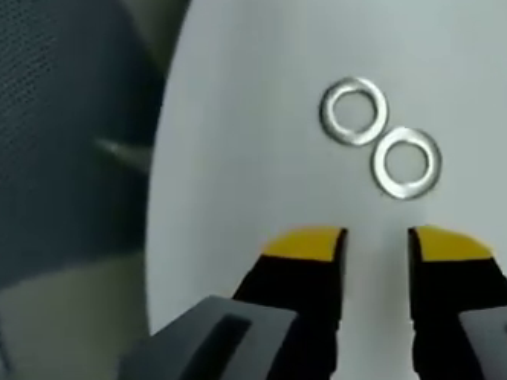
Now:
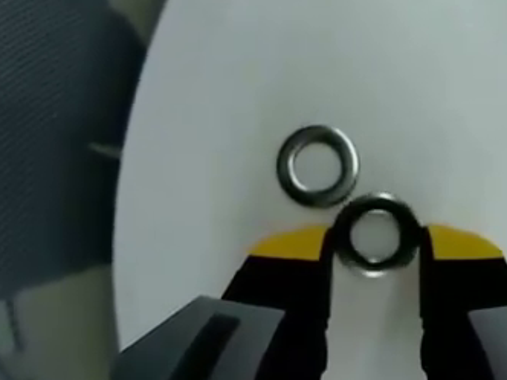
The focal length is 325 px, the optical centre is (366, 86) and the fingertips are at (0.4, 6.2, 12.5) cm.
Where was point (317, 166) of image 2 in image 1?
[353, 111]
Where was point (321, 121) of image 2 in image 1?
[353, 76]
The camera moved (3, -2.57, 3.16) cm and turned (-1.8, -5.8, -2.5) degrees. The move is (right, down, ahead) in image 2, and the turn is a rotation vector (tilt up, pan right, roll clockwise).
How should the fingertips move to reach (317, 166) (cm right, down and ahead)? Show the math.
Match in image 1: (353, 111)
Lens distortion: small
Without the rotation = (353, 111) rotated by (1.8, 5.8, 2.5) degrees = (385, 101)
Shift in x = 385 - 317 = 68 px
Pixels from centre = 385 - 366 = 19 px
Depth = (focal length · move right - pixels from centre · move ahead) / shift = (325 · 3 - 19 · 3.16) / 68 = (975 - 60.04) / 68 = 914.96 / 68 = 13.5 cm
Right of the camera = (x - centre x) · depth / focal length = (317 - 366) · 13.5 / 325 = -2.0 cm
Down from the camera = (y - centre y) · depth / focal length = (166 - 86) · 13.5 / 325 = 3.3 cm
Offset = (right, down, depth) - fingertips = (-2.0, 3.3, 13.5) - (0.4, 6.2, 12.5) = (-2.4, -2.9, 1.0) cm
If I closed now, would that point be between the fingertips? no
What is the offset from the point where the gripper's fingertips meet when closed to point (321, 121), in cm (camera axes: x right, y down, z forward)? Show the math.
Match in image 1: (353, 76)
Lens distortion: small
Without the rotation = (353, 76) rotated by (1.8, 5.8, 2.5) degrees = (387, 66)
Shift in x = 387 - 321 = 66 px
Pixels from centre = 387 - 366 = 21 px
Depth = (focal length · move right - pixels from centre · move ahead) / shift = (325 · 3 - 21 · 3.16) / 66 = (975 - 66.36) / 66 = 908.64 / 66 = 13.8 cm
Right of the camera = (x - centre x) · depth / focal length = (321 - 366) · 13.8 / 325 = -1.9 cm
Down from the camera = (y - centre y) · depth / focal length = (121 - 86) · 13.8 / 325 = 1.5 cm
Offset = (right, down, depth) - fingertips = (-1.9, 1.5, 13.8) - (0.4, 6.2, 12.5) = (-2.3, -4.7, 1.3) cm
If I closed now, would that point be between the fingertips? no
